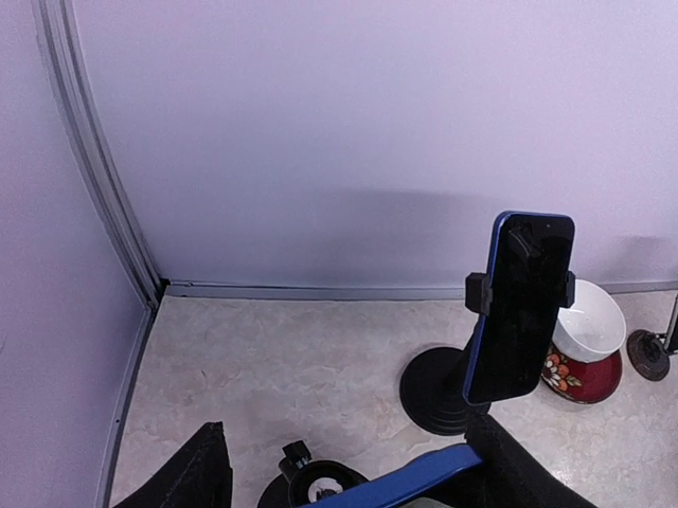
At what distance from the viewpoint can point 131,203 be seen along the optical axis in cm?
42.9

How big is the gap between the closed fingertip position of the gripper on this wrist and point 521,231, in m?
0.186

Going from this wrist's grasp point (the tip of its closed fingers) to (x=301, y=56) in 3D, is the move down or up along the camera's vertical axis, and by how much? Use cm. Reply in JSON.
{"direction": "up", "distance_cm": 23.2}

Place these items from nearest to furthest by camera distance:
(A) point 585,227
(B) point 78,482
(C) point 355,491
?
(C) point 355,491 < (B) point 78,482 < (A) point 585,227

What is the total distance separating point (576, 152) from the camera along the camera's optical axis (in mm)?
372

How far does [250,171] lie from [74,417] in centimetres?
34.8

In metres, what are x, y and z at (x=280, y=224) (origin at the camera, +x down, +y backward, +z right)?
(-0.037, -0.455, -0.073)

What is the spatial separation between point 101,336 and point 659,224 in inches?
32.71

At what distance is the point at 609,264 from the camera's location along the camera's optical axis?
0.510 m

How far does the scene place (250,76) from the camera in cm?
32.1

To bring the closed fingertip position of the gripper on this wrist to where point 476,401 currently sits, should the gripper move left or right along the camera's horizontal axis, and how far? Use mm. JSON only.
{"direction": "right", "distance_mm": 102}

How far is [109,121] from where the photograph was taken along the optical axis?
1.124ft

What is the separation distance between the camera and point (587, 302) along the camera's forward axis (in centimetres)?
44.0

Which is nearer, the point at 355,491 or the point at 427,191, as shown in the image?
the point at 355,491

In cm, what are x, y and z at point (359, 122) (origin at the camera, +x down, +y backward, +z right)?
(-13.2, -35.8, 2.0)

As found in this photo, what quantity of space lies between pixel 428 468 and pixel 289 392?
368 millimetres

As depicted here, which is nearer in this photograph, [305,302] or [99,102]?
[99,102]

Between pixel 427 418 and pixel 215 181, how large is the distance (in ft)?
1.173

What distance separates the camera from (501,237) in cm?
22.1

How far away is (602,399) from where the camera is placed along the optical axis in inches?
14.67

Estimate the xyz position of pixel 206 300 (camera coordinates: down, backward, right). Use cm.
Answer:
(6.3, -49.9, -18.7)

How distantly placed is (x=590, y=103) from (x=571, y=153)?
0.068 metres

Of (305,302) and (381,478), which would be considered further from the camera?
(305,302)

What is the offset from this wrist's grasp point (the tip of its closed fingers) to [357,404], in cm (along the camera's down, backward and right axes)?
(12.0, -30.8, 1.9)

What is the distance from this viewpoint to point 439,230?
46.0 centimetres

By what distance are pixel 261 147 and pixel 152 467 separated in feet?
1.218

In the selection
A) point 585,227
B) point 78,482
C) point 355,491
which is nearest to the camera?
point 355,491
